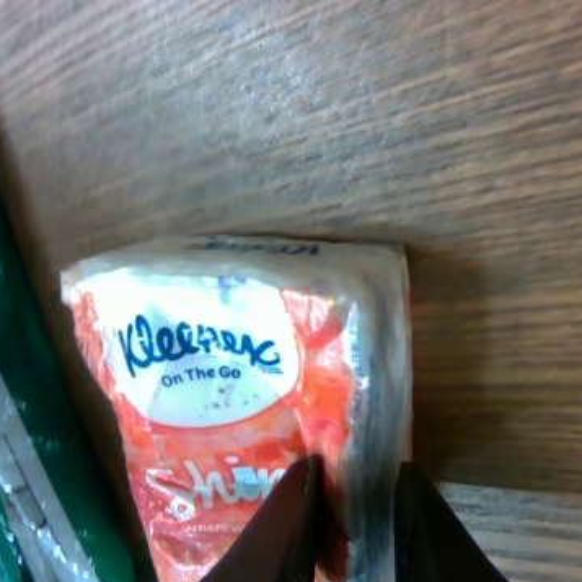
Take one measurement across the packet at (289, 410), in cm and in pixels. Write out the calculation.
True span ≈ 5.3 cm
Endpoints: (116, 410), (410, 410)
Span in pixels = 410 - 116 = 294 px
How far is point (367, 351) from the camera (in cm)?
7.7
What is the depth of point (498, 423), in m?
0.090
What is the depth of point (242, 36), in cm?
8.6
